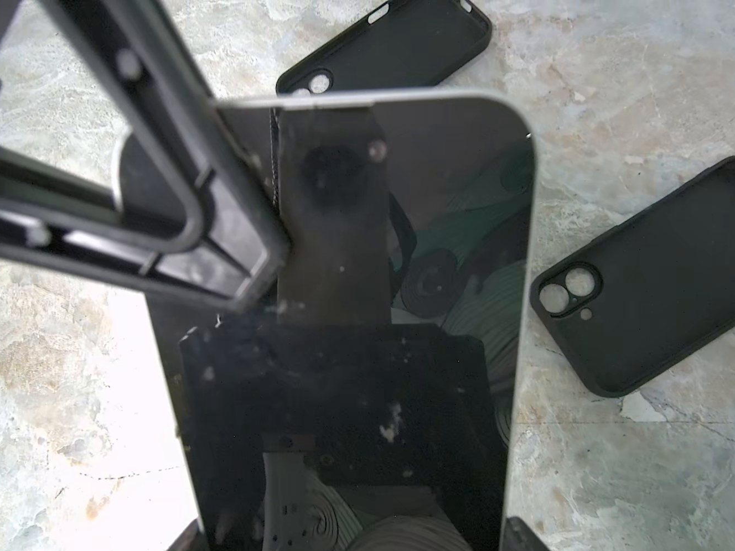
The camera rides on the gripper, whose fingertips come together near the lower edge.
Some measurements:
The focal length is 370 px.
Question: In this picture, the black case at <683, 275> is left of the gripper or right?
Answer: Right.

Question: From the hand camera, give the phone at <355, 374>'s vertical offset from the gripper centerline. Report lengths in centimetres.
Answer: 4.7 cm up.

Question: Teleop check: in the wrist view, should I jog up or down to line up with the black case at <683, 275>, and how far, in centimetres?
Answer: 1.7 cm up.

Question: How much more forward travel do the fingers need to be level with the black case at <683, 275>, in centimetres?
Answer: 13.8 cm.

